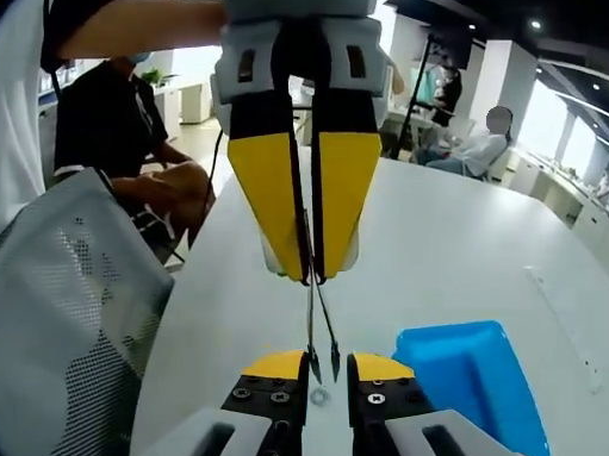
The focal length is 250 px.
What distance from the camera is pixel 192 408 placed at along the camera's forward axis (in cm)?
15.0

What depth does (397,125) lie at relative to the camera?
2178 millimetres

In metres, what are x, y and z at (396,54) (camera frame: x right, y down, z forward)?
(1.351, -2.778, 3.090)

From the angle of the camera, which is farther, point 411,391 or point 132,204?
point 132,204

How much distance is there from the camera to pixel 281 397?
0.231ft

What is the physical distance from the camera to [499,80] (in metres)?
2.425

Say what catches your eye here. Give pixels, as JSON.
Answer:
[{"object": "tweezers", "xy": [334, 355]}]

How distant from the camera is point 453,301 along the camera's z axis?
271 millimetres

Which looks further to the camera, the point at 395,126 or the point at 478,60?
the point at 478,60

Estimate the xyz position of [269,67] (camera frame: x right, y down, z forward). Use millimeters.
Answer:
(-16, -66, 88)

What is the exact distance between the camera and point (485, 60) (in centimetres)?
259.9

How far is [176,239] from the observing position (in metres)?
0.773

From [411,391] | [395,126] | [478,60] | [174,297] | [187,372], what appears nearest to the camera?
[411,391]

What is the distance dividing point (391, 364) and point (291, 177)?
79 mm

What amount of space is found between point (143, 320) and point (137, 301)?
0.068 ft

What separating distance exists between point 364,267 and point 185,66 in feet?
14.936

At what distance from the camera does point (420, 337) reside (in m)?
0.176

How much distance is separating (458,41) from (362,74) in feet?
6.166
